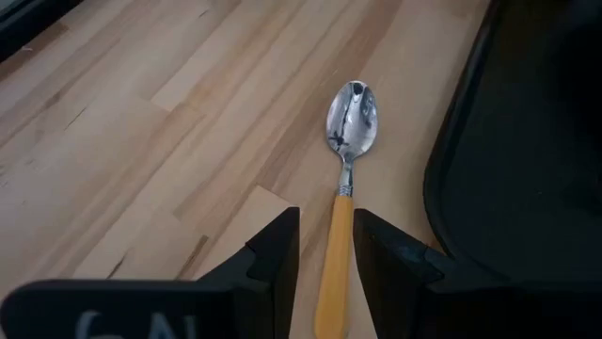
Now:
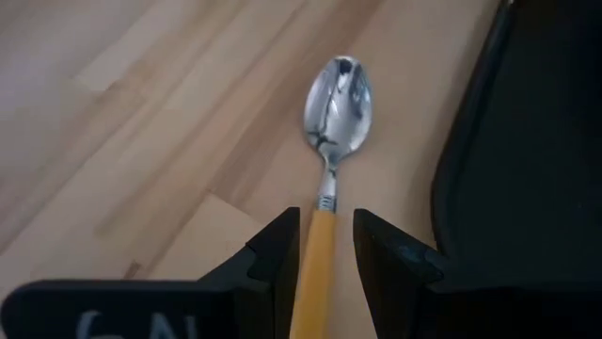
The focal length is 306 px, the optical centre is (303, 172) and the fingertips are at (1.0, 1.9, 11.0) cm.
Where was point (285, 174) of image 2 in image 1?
[313, 170]
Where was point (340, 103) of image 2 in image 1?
[354, 116]
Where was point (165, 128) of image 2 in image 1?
[219, 137]
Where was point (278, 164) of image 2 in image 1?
[308, 162]
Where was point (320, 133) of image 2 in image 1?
[339, 138]
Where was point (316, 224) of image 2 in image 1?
[337, 207]
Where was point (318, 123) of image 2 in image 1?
[337, 131]
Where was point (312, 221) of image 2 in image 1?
[334, 205]
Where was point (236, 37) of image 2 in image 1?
[272, 64]
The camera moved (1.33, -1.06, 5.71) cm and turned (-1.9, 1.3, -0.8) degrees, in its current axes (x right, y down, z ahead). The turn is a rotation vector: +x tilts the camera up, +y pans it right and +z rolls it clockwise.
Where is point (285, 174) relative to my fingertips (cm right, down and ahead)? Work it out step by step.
Same point in image 1: (313, 170)
Lens distortion: small
Without the rotation = (313, 170) rotated by (1.9, -1.3, 0.8) degrees = (306, 160)
Disparity in x = 306 − 285 = 21 px
Pixels from centre = 306 − 303 = 3 px
Depth = (focal length × move right − pixels from centre × move ahead) ÷ disparity = (306 × 1.33 − 3 × 5.71) ÷ 21 = (406.98 − 17.13) ÷ 21 = 389.85 ÷ 21 = 18.6 cm
Right of the camera = (x − centre x) × depth ÷ focal length = (285 − 303) × 18.6 ÷ 306 = -1.1 cm
Down from the camera = (y − centre y) × depth ÷ focal length = (174 − 172) × 18.6 ÷ 306 = 0.1 cm
Offset = (right, down, depth) − fingertips = (-1.1, 0.1, 18.6) − (1.0, 1.9, 11.0) = (-2.1, -1.8, 7.6) cm
Between the fingers? no
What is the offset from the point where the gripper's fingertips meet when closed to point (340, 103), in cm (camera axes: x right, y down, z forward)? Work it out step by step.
Same point in image 1: (354, 116)
Lens distortion: small
Without the rotation = (354, 116) rotated by (1.9, -1.3, 0.8) degrees = (348, 106)
Disparity in x = 348 − 340 = 8 px, too small to triangulate
Depth by eye ≈ 18.1 cm
Right of the camera = (x − centre x) × depth ÷ focal length = (340 − 303) × 18.1 ÷ 306 = 2.2 cm
Down from the camera = (y − centre y) × depth ÷ focal length = (103 − 172) × 18.1 ÷ 306 = -4.1 cm
Offset = (right, down, depth) − fingertips = (2.2, -4.1, 18.1) − (1.0, 1.9, 11.0) = (1.2, -6.0, 7.1) cm
Between the fingers? no
